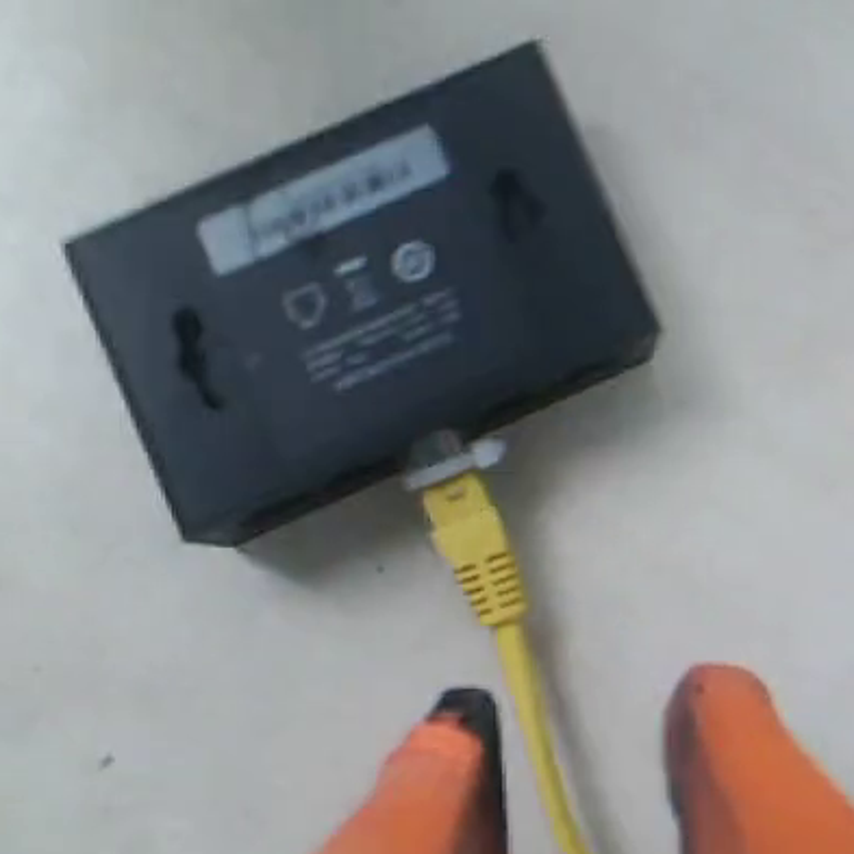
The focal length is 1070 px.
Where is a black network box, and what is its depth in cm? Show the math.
Position in the image: (413, 272)
Opposite edges: (130, 402), (602, 197)
Span in the image = sqrt((602 - 130)^2 + (402 - 197)^2) = 515 px
Physical span: about 8.4 cm
Depth = focal length * physical span / span in the image = 1070 * 8.4 / 515 = 17.5 cm
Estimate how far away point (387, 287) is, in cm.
17.5
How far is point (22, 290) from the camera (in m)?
0.199
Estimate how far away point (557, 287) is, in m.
0.174
